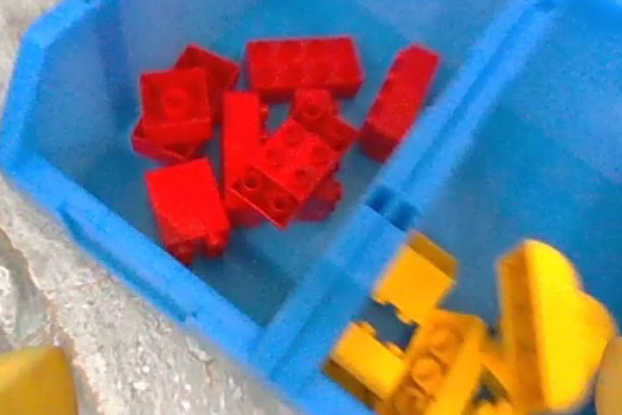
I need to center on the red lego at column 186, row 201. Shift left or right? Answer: left
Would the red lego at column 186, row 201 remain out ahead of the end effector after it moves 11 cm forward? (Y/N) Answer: Y
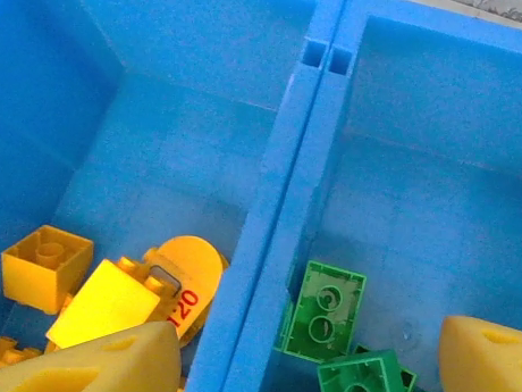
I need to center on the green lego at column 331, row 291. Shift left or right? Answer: right
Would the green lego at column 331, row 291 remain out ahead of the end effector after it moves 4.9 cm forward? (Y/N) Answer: Y
